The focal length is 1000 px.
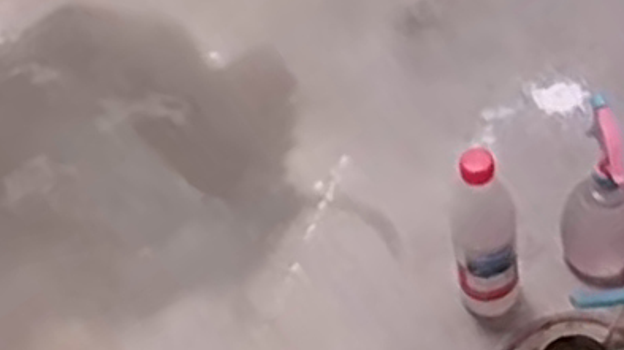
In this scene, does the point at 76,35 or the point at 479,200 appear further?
the point at 76,35

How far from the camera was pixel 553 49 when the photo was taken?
49.55 inches

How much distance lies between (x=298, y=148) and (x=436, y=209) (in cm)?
19.9

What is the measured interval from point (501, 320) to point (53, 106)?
27.17 inches

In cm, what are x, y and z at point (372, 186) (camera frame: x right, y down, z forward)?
(7.1, 1.3, 116.9)

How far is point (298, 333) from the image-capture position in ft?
3.499

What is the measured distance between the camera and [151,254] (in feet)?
3.800

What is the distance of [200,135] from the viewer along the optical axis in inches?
51.82

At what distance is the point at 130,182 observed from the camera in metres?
1.246

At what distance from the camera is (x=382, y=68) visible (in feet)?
4.185

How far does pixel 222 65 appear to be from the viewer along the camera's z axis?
1.340 meters

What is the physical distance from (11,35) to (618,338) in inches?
36.79

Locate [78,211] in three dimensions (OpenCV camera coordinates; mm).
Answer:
(-271, 45, 1222)

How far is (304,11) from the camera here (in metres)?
1.395

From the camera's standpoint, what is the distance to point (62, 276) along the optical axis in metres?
1.150

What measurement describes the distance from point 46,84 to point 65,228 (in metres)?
0.287

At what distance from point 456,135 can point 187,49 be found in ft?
1.389

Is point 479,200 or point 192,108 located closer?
point 479,200

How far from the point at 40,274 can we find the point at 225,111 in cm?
31.4

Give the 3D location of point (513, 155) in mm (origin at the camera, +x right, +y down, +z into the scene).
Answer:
(243, -24, 1194)
